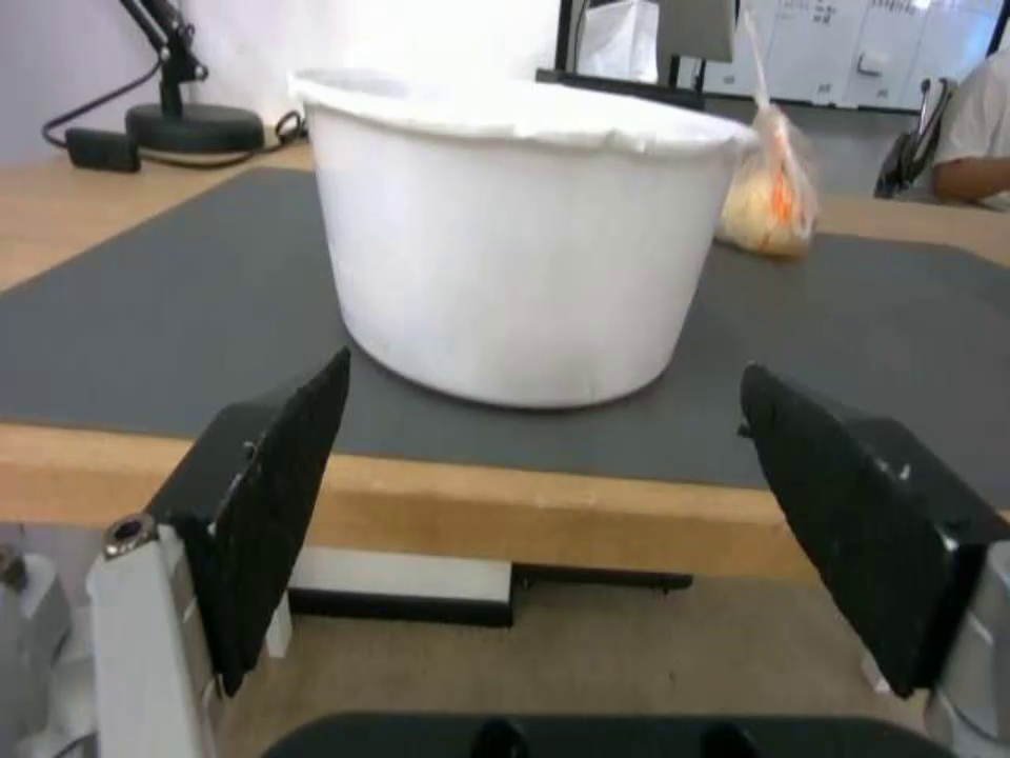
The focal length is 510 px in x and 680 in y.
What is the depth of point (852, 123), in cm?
289.3
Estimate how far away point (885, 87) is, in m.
2.71
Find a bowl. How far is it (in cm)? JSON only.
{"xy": [517, 241], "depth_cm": 18.2}
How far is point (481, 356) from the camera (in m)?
0.21
